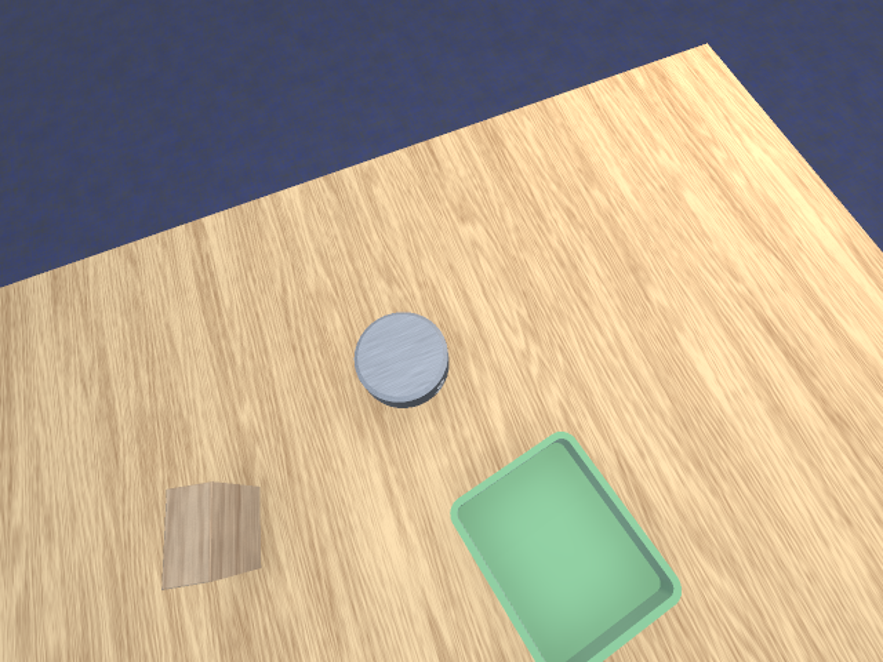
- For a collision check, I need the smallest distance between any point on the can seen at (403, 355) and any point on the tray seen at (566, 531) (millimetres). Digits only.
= 87
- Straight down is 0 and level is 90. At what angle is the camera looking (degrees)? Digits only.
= 21
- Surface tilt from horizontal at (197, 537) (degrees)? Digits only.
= 0
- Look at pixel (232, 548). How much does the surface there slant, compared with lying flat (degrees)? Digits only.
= 90
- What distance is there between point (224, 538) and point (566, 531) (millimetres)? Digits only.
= 266
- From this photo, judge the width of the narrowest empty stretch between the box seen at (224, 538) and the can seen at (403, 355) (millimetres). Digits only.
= 126
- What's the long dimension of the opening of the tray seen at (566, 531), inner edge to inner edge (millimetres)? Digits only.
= 135
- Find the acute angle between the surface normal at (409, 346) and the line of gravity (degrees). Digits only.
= 0
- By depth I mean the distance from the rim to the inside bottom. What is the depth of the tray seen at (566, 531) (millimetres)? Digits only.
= 26
